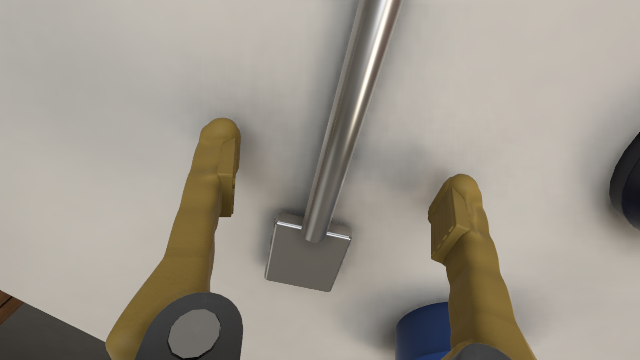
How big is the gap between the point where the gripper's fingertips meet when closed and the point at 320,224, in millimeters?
36

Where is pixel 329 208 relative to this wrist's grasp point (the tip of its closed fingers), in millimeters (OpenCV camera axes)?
(-5, 21, 11)

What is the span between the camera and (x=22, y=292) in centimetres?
26.3

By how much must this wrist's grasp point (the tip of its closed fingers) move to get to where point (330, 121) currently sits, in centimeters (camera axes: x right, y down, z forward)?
(-0.6, -2.2, -1.1)

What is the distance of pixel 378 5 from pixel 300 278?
17.0cm

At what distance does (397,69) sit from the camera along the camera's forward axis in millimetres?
122

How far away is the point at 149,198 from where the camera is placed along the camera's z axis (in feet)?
0.587

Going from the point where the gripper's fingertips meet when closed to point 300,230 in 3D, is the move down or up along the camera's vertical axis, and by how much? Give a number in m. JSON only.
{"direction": "down", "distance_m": 0.037}

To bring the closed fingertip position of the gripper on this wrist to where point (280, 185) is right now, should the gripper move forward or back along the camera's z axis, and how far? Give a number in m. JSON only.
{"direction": "forward", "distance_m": 0.029}

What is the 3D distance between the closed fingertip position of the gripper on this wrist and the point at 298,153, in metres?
0.029

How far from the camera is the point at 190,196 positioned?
8.4 cm

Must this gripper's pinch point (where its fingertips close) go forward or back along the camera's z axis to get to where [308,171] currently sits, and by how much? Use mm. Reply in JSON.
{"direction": "forward", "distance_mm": 22}

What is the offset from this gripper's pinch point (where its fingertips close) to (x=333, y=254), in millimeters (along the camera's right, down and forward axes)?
(-2, 55, 43)

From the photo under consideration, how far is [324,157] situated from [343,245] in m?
0.069

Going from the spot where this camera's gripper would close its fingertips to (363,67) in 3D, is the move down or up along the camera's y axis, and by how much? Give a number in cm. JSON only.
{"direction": "up", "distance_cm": 4.0}

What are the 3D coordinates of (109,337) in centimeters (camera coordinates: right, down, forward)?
(-4.0, 3.0, 5.1)

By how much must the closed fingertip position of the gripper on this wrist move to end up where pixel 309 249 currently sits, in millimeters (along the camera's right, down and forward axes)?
(-18, 51, 42)

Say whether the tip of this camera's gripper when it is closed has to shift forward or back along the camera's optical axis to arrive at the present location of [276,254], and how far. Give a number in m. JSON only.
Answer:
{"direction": "forward", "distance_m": 0.046}

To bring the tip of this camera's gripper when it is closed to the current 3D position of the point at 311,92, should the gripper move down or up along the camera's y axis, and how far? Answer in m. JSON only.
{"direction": "up", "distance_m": 0.038}
